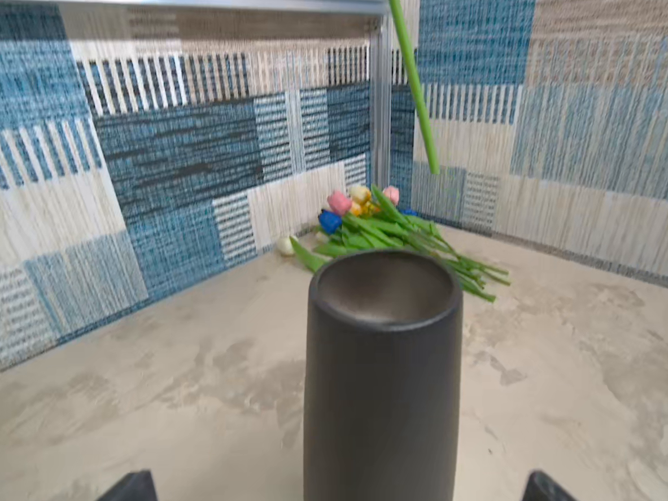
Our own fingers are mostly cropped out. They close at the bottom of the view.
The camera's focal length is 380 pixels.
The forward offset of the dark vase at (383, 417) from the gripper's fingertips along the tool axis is 6 cm.
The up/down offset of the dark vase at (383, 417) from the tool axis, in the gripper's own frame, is 4 cm down.
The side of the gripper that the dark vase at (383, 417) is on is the right.
